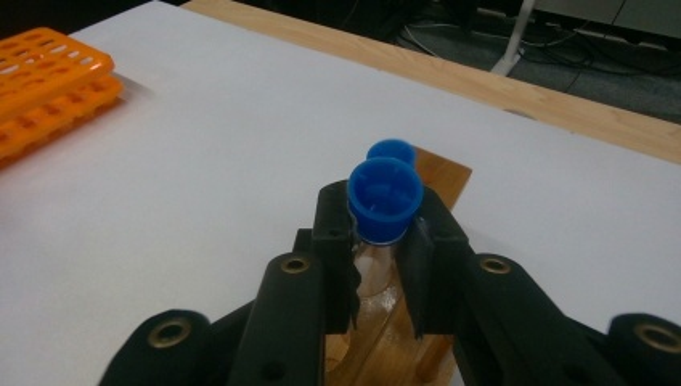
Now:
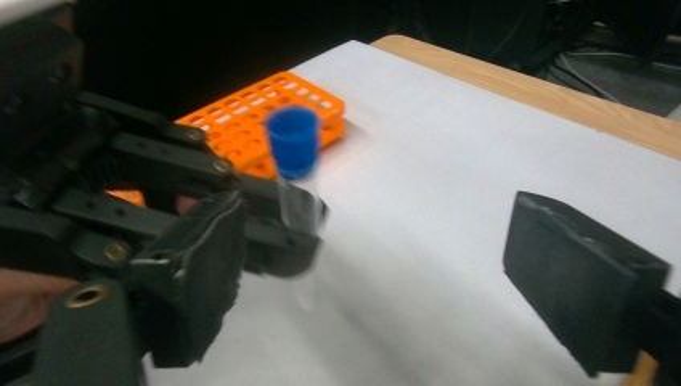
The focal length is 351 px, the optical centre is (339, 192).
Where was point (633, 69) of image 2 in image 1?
[461, 38]
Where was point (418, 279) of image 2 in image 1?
[186, 229]
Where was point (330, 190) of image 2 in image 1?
[100, 156]
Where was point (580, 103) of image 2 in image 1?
[373, 50]
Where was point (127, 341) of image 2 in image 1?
on the gripper
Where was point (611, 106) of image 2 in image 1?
[399, 51]
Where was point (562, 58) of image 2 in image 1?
[407, 30]
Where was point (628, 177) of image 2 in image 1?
[397, 106]
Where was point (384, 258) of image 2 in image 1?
[152, 215]
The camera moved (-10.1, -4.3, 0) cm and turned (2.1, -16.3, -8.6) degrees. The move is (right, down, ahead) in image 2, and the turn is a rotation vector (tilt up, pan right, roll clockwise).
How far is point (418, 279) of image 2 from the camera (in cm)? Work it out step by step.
Same point in image 1: (186, 229)
Lens distortion: small
Corrected for the turn = (186, 229) rotated by (-2.1, 16.3, 8.6) degrees = (289, 224)
Parallax in x = 289 - 418 = -129 px
Pixels from centre = 289 - 339 = -50 px
Depth = (focal length × move right - pixels from centre × move ahead) / parallax = (351 × (-10.1) - (-50) × 0) / (-129) = (-3545.1 - 0) / (-129) = -3545.1 / (-129) = 27.5 cm
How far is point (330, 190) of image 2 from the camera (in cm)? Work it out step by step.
Same point in image 1: (100, 156)
Lens distortion: small
Corrected for the turn = (100, 156) rotated by (-2.1, 16.3, 8.6) degrees = (231, 149)
Parallax in x = 231 - 330 = -99 px
Pixels from centre = 231 - 339 = -108 px
Depth = (focal length × move right - pixels from centre × move ahead) / parallax = (351 × (-10.1) - (-108) × 0) / (-99) = (-3545.1 - 0) / (-99) = -3545.1 / (-99) = 35.8 cm
